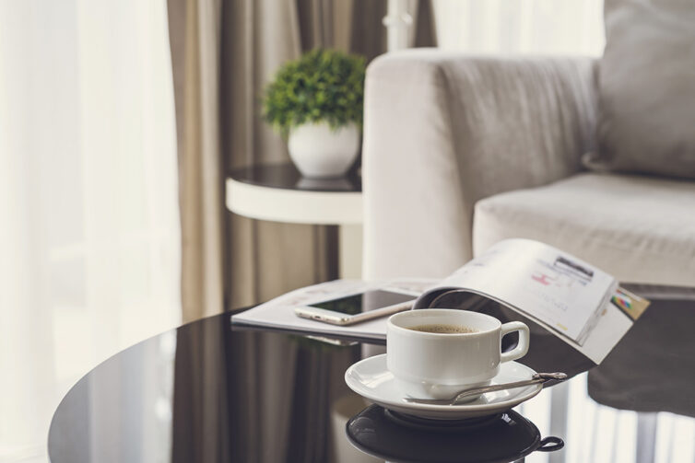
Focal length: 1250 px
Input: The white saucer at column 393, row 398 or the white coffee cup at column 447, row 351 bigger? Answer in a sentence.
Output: Physically, out of the white coffee cup at column 447, row 351 and the white saucer at column 393, row 398, the larger is the white saucer.
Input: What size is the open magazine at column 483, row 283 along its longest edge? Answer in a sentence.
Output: Tip to tip, the open magazine at column 483, row 283 measures about 39.1 cm.
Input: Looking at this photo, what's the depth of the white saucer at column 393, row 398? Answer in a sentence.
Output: From where the picture was taken, the white saucer at column 393, row 398 is about 93.2 cm away.
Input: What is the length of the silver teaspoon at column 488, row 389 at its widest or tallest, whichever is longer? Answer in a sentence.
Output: Tip to tip, the silver teaspoon at column 488, row 389 measures about 12.3 cm.
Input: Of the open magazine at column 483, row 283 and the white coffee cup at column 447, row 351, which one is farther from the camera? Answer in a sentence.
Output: As for the white coffee cup at column 447, row 351 and the open magazine at column 483, row 283, the farther away is the open magazine.
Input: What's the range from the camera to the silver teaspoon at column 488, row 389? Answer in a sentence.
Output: Looking through the camera, the silver teaspoon at column 488, row 389 is about 91.3 cm away.
